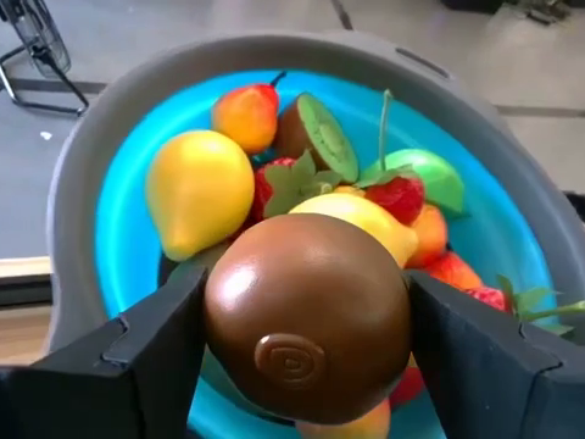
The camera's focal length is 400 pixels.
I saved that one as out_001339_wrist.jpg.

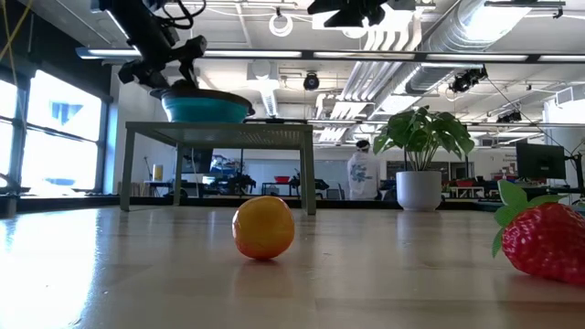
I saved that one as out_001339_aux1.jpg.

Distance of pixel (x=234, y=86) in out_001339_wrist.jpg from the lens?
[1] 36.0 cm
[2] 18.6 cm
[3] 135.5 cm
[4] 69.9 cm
2
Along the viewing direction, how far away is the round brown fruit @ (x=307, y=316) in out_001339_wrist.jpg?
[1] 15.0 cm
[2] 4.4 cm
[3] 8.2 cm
3
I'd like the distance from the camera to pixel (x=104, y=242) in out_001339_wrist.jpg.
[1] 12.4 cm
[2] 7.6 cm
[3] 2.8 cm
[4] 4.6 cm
1
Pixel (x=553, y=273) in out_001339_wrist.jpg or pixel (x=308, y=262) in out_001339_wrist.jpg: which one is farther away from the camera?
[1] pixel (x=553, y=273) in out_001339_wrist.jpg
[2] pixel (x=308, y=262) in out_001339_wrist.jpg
1
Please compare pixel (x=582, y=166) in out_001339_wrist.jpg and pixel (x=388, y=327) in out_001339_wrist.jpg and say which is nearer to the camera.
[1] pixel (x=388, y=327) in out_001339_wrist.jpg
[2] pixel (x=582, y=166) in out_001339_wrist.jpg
1
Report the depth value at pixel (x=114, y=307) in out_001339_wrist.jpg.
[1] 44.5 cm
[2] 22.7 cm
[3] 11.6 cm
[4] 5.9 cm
3
